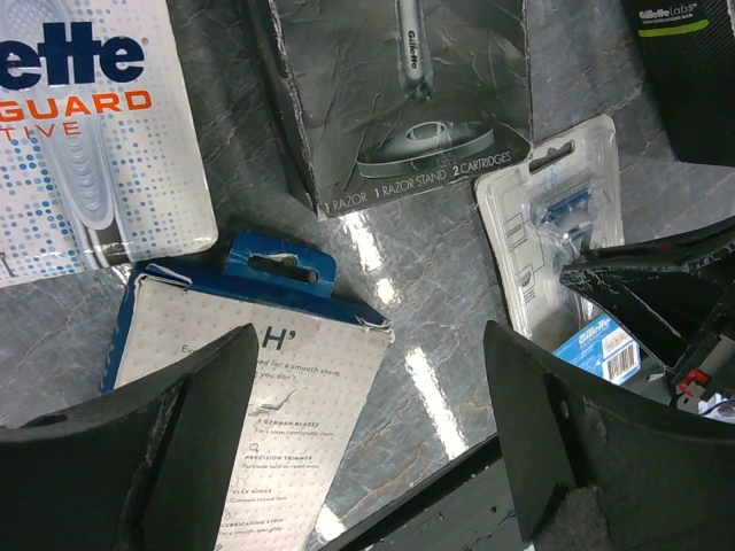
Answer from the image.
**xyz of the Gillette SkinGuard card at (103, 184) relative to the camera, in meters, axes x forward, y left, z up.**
(0.160, 0.097, 0.033)

